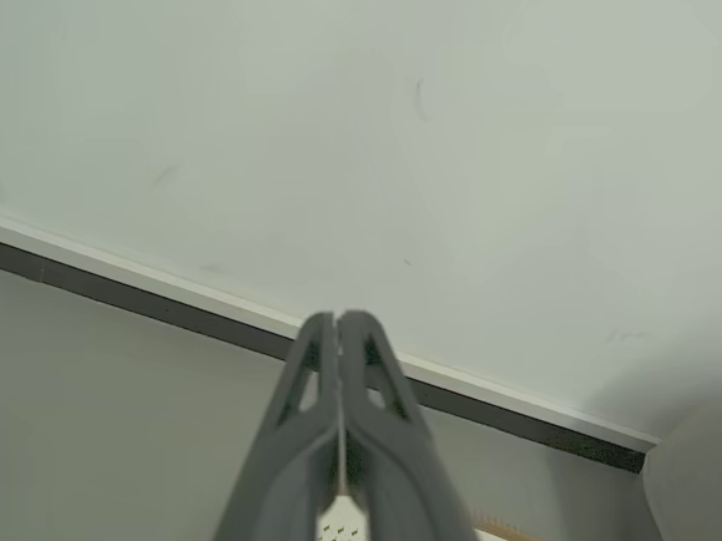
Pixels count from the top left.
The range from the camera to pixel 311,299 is 709 millimetres.
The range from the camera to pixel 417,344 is 753 millimetres.
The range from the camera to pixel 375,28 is 536 millimetres.
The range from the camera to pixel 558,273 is 689 millimetres.
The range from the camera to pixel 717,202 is 635 millimetres.
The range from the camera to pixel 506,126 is 588 millimetres.
